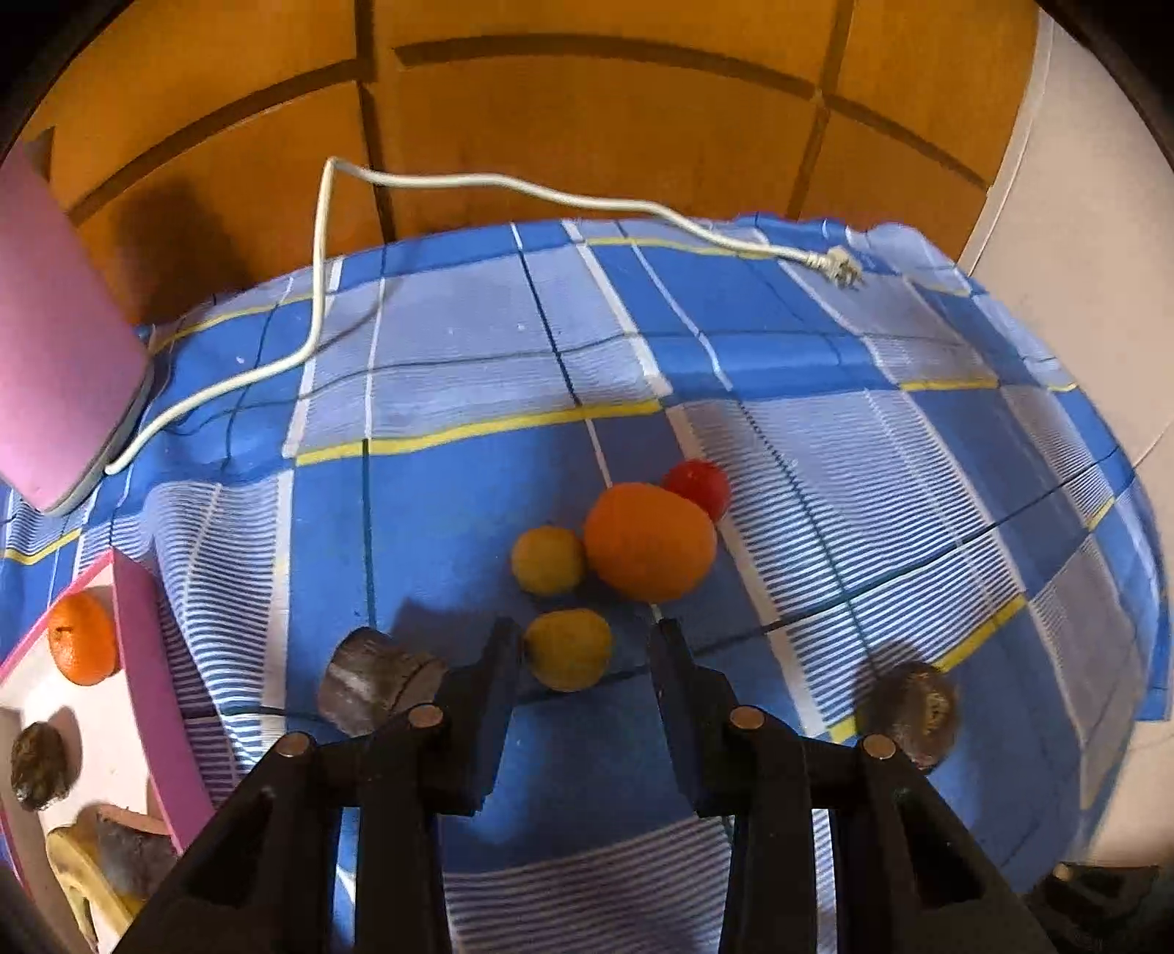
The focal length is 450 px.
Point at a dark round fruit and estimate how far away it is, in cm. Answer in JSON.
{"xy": [914, 708], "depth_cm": 11.0}
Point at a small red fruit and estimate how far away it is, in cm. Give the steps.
Location: (696, 486)
Edges: (675, 466), (730, 503)
Span in the image = √((730 - 675)² + (503 - 466)²) = 66 px
True span ≈ 2.4 cm
Depth = focal length × true span / span in the image = 450 × 2.4 / 66 = 16.4 cm
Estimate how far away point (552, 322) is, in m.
0.23
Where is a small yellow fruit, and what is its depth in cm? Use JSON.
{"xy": [569, 654], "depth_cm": 11.9}
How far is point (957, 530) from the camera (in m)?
0.18
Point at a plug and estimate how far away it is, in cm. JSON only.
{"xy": [840, 264], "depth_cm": 28.4}
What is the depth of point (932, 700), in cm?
11.1
